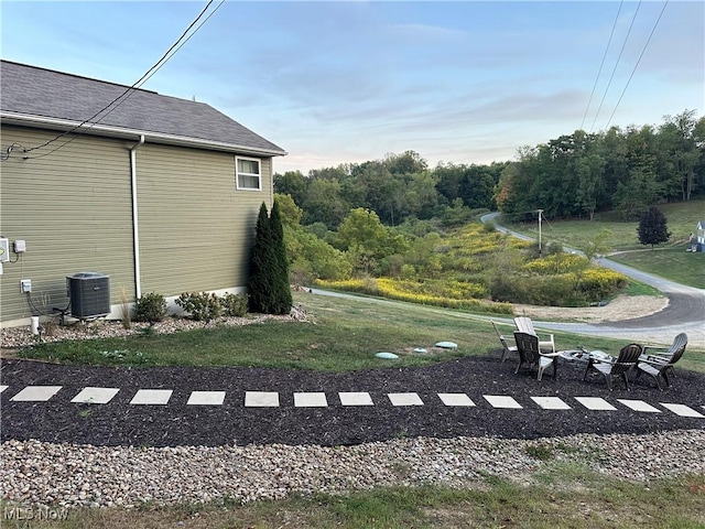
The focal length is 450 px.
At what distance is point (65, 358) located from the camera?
5.66 meters

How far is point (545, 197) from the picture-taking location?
57.5 m

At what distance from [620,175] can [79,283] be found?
202ft

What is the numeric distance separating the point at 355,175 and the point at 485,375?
66.2 m

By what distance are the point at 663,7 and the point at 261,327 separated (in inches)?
460

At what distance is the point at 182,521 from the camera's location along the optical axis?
2.59 meters

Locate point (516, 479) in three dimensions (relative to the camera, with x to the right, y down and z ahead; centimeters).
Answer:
(123, 162, 340)

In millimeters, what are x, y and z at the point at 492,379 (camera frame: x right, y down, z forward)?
(1840, 1508, 5918)

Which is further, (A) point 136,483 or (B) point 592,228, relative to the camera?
(B) point 592,228

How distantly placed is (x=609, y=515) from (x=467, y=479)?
92cm

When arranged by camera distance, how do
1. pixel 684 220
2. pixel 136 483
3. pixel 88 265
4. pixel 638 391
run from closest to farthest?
pixel 136 483 → pixel 638 391 → pixel 88 265 → pixel 684 220

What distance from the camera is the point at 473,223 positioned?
61.3 meters

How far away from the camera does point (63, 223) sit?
7.46m

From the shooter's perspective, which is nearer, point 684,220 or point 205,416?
point 205,416

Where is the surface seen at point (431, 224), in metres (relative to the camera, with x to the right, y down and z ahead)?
(10.29, -5.25, 59.00)

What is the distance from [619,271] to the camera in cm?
3400

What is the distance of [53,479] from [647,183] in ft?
205

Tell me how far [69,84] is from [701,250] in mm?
46656

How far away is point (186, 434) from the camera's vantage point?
3.81 metres

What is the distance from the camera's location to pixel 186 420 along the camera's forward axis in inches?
161

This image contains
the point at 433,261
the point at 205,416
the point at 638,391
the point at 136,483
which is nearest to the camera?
the point at 136,483

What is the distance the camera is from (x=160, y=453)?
346 centimetres

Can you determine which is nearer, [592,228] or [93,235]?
[93,235]
